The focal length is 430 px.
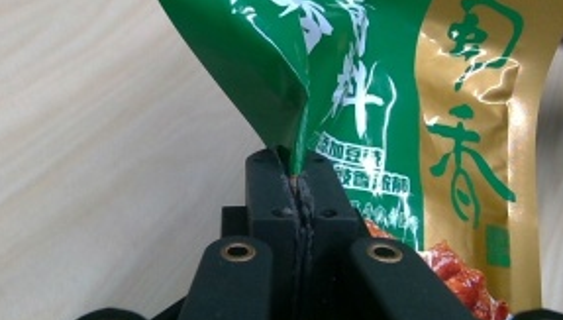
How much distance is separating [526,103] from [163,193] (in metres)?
0.152

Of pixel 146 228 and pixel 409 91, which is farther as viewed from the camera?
pixel 146 228

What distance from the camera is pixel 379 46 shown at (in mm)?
139

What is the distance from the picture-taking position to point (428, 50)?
0.149 metres

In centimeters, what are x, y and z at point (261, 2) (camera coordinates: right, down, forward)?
(-0.5, -3.6, 9.6)

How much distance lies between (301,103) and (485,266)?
0.097m

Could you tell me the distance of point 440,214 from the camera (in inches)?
5.74

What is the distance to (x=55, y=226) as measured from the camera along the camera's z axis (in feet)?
0.582

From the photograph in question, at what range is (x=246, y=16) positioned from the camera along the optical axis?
0.093 metres

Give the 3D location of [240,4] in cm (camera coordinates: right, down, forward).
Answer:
(-0.9, -3.4, 9.3)

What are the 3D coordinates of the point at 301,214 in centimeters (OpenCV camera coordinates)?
(0.4, 1.1, 8.7)

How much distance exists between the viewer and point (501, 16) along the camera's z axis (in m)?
0.143

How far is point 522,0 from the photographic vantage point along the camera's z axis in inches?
5.55

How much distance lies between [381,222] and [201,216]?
92 millimetres

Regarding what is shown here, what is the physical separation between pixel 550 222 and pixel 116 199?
22.7 cm

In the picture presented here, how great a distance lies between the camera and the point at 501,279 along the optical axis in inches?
5.73

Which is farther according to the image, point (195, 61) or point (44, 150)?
point (195, 61)

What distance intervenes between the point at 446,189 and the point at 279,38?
0.086 m

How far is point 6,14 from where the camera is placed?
25.1 cm

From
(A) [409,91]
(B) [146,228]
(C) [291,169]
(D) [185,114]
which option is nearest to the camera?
(C) [291,169]

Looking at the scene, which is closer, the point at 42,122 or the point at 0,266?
the point at 0,266

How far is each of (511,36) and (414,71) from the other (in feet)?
0.111

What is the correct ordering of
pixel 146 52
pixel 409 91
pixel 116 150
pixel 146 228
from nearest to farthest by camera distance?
1. pixel 409 91
2. pixel 146 228
3. pixel 116 150
4. pixel 146 52
